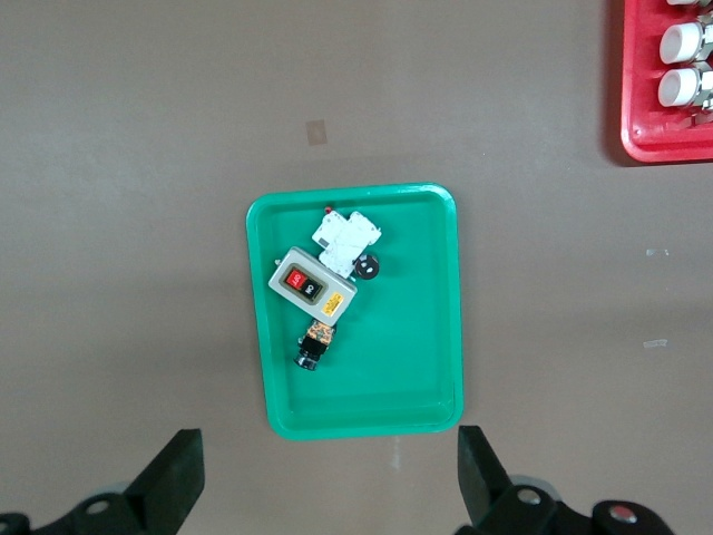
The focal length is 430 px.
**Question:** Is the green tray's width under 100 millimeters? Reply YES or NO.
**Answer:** NO

